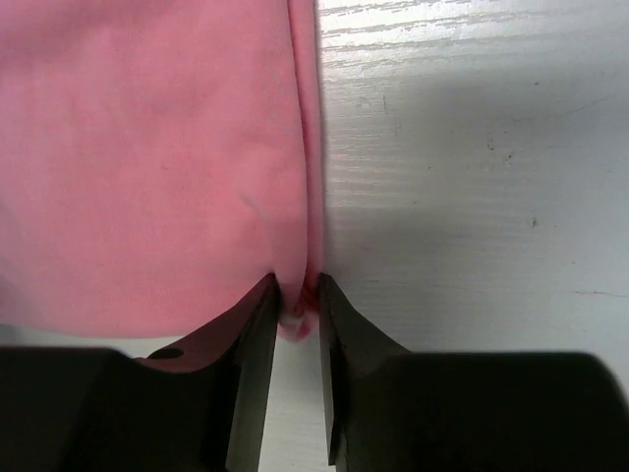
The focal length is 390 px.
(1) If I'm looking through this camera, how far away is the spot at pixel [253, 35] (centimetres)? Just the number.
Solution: 12
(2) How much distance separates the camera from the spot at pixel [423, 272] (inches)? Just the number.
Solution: 5
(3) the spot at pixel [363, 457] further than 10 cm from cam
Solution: No
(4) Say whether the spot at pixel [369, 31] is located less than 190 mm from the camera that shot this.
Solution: Yes
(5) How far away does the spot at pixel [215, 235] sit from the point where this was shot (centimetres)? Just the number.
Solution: 15
